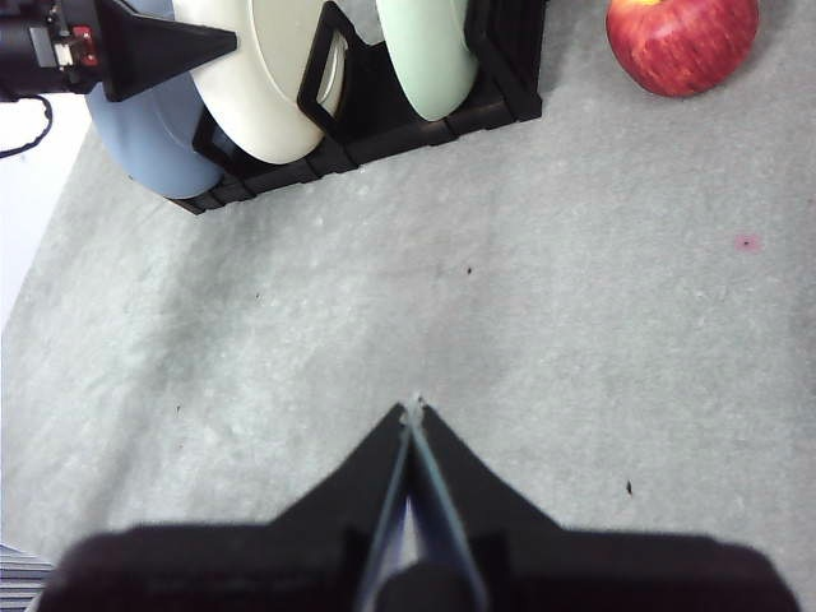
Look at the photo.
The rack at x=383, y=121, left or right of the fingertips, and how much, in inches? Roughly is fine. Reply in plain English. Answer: The lateral offset of the rack at x=383, y=121 from the gripper fingertips is 1 inch left.
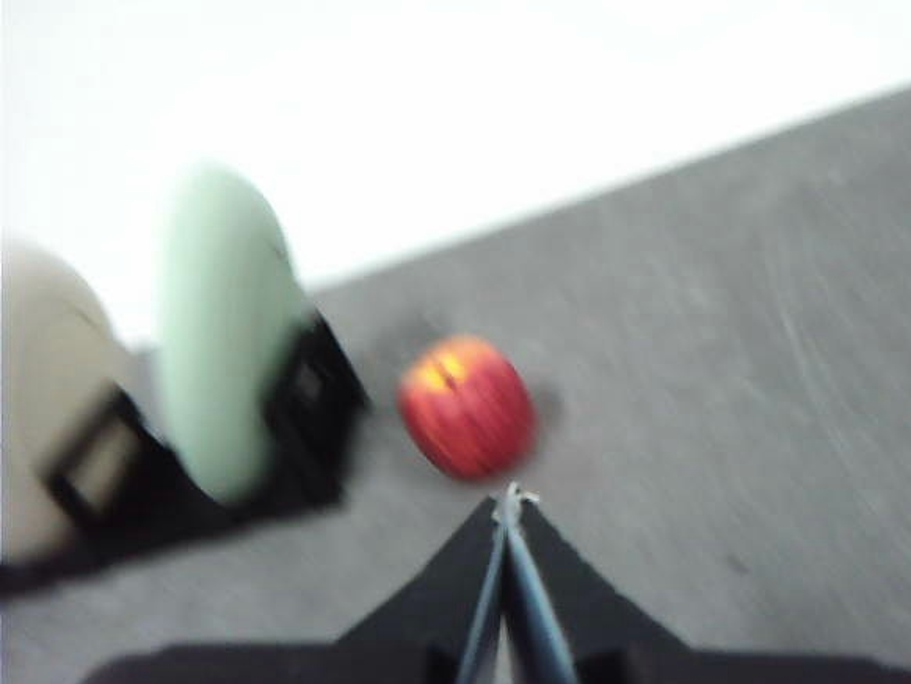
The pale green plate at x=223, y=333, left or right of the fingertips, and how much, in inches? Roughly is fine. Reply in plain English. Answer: The lateral offset of the pale green plate at x=223, y=333 from the gripper fingertips is 6 inches left.
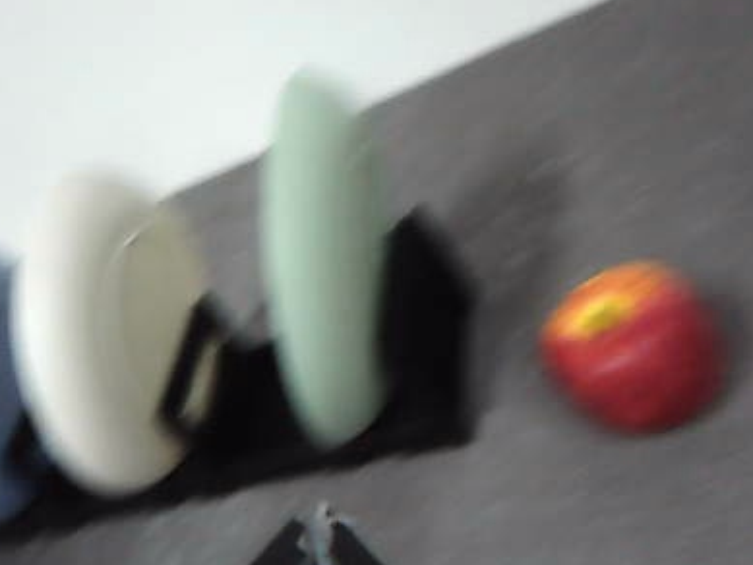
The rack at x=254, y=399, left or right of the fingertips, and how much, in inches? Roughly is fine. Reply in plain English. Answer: The lateral offset of the rack at x=254, y=399 from the gripper fingertips is 2 inches left.
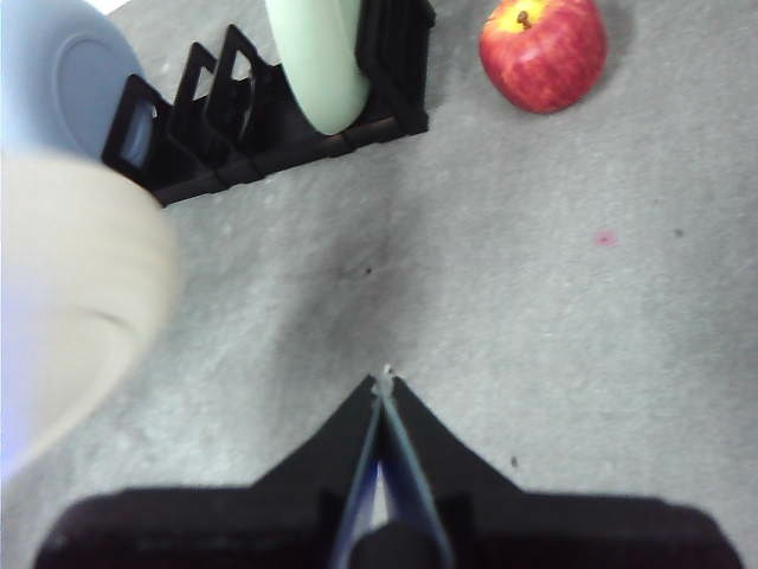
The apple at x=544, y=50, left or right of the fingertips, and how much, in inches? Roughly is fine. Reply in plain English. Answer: The lateral offset of the apple at x=544, y=50 from the gripper fingertips is 4 inches right.
